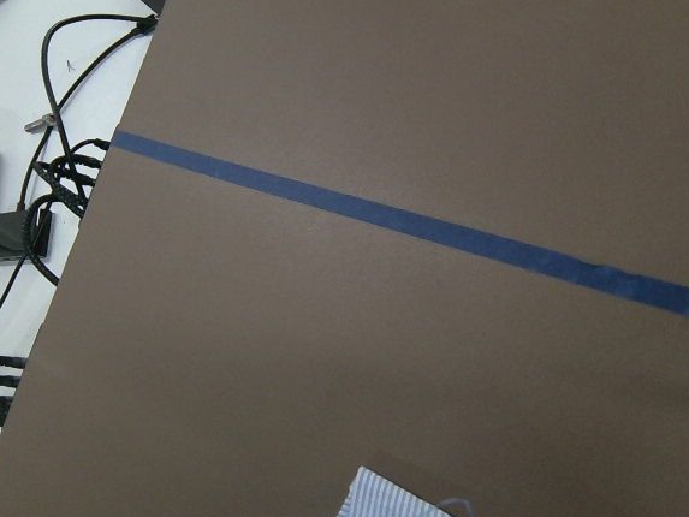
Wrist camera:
The point at <374, 285> is at a depth of 24.6 cm.
As far as I can tell, the point at <416, 419> is 22.6 cm from the camera.
Out of the point at <405, 435> and the point at <268, 138>, the one further from the camera is the point at <268, 138>.
Of the two, the point at <425, 125> and the point at <661, 184>, the farther is the point at <425, 125>.
The estimated depth of the point at <518, 235> from the camera is 22.5 cm.
The 3D distance between the point at <425, 125> and the point at <416, 419> comes to 12.8 cm.
As the crow flies, the point at <661, 184> to the point at <374, 285> is 11.8 cm.
As the crow flies, the point at <405, 435> to the point at <518, 235> is 9.3 cm.
